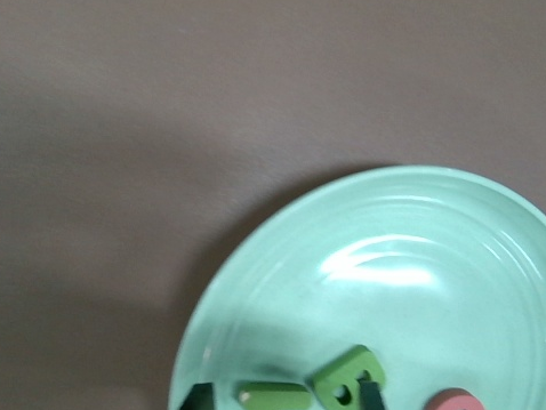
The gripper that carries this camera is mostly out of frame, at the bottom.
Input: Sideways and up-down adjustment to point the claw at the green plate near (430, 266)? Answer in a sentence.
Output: Jog 6.3 centimetres right and 4.5 centimetres up.
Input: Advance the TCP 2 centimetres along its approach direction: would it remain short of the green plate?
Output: Yes.
